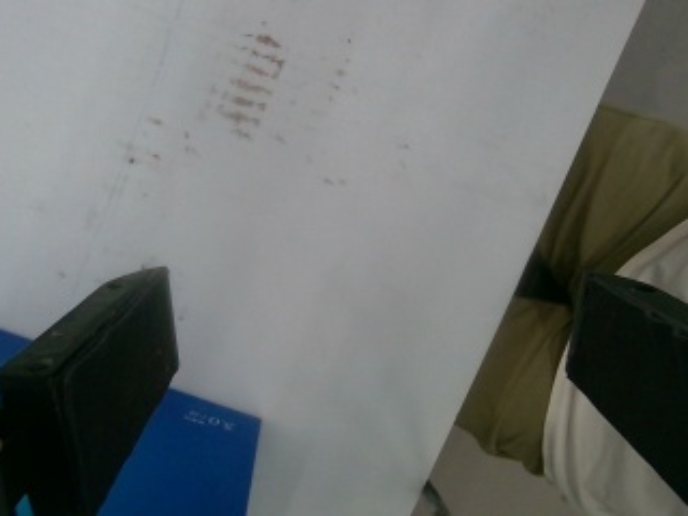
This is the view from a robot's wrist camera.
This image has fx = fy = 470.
The z-distance from the camera to the point at (x=211, y=196) is 32.6 cm.
The estimated distance from the point at (x=622, y=177) to the point at (x=284, y=299) is 34.4 cm.
The distance between the lens and the point at (x=263, y=439) is 34.6 cm.
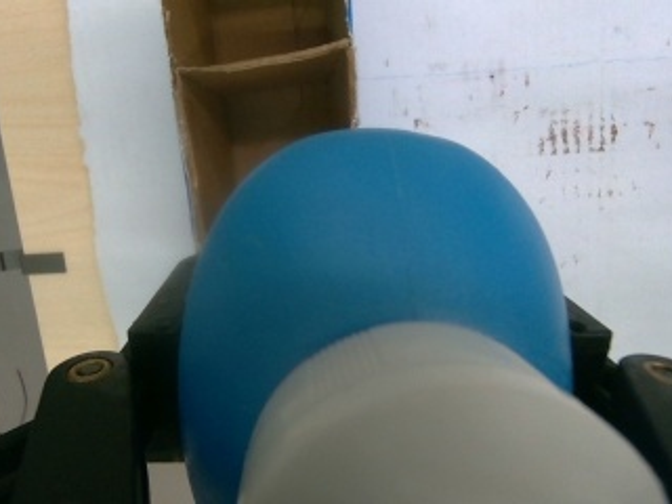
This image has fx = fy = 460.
The z-distance from the camera to the point at (x=656, y=175) is 44.6 cm.
The estimated distance from the point at (x=89, y=267) to the point at (x=528, y=150) is 43.8 cm.
The distance between the lens and the point at (x=137, y=248) is 43.0 cm.
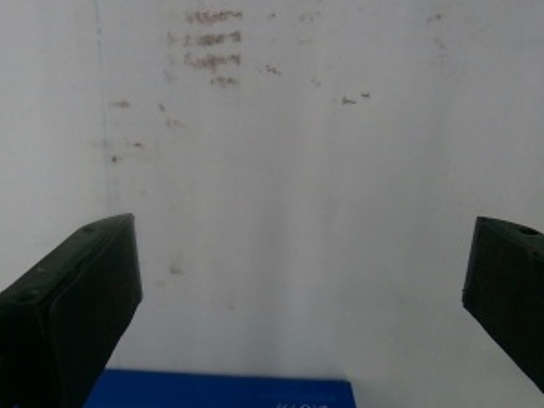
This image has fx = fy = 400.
The z-distance from the camera to the point at (x=419, y=215) is 23.6 cm.
The estimated distance from the point at (x=321, y=102) to the point at (x=197, y=110) is 6.9 cm.
The distance between the lens and the point at (x=321, y=102) is 22.0 cm.
